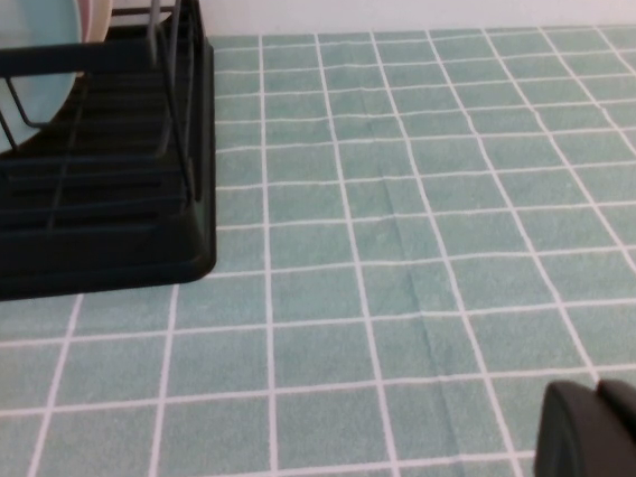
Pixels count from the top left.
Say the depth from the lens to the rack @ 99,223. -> 37.2 centimeters
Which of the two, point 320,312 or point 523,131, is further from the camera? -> point 523,131
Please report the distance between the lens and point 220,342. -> 34.5 centimeters
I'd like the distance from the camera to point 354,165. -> 45.8 centimeters
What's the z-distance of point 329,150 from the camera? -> 47.0 centimeters
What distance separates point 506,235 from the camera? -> 40.6 centimeters
